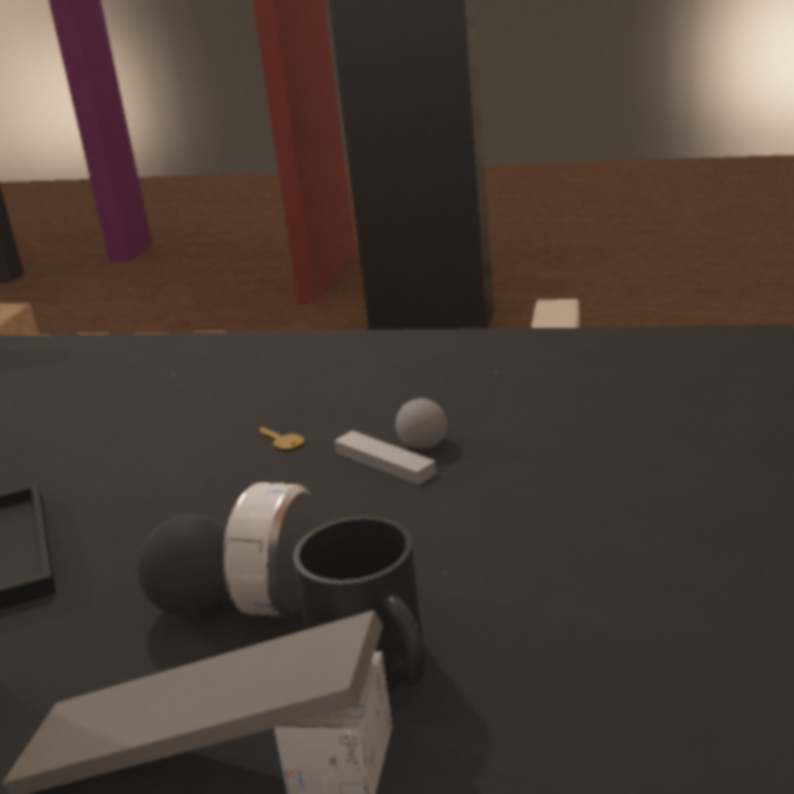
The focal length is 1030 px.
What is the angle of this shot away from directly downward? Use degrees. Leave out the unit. 65
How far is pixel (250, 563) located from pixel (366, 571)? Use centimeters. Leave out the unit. 7.1
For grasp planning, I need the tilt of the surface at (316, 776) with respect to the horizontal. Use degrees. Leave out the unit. 90
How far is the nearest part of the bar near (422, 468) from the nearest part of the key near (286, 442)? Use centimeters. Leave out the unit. 3.5
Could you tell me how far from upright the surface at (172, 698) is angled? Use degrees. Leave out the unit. 70
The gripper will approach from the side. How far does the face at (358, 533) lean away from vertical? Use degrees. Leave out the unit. 0
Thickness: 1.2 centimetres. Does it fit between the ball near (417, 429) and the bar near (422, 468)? no
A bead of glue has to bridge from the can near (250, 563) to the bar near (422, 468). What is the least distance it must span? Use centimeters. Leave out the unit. 12.5
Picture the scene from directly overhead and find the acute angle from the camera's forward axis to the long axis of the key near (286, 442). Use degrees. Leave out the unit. 39
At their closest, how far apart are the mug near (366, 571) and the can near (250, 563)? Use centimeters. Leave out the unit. 2.3
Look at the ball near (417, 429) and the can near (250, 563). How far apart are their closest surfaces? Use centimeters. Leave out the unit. 15.9
